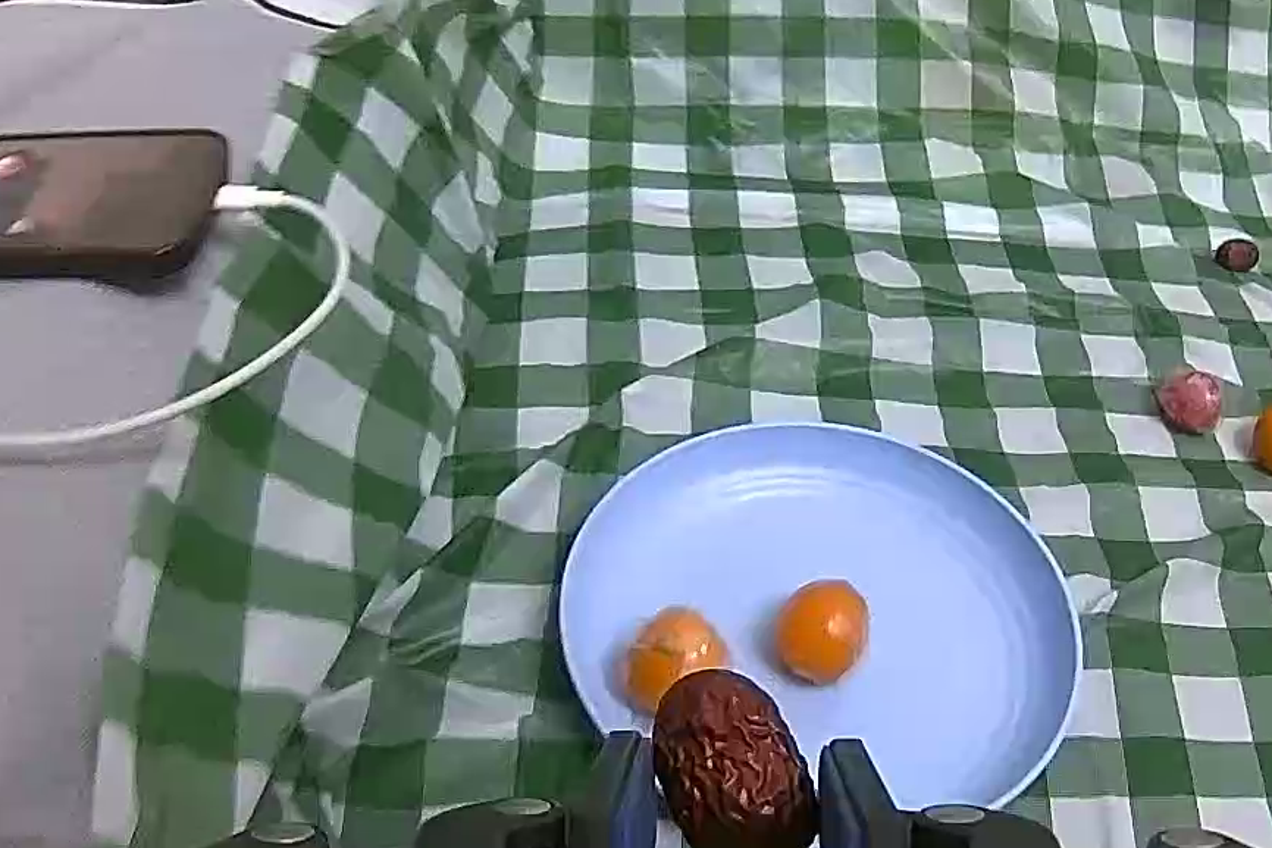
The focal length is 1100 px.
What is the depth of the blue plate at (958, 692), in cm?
42.9
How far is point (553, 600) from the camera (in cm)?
42.8
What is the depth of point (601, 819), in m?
0.109
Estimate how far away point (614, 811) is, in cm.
11.2
